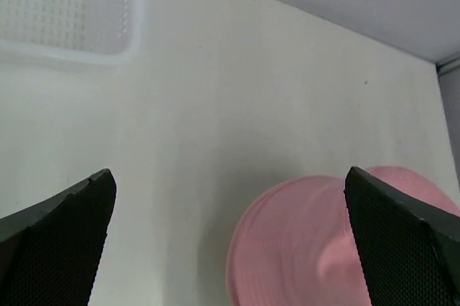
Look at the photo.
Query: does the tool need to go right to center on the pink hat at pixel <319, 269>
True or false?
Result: true
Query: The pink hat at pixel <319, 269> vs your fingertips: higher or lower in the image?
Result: lower
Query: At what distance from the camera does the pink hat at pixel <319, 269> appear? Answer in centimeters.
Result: about 33.9 cm
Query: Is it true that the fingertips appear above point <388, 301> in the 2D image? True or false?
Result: true
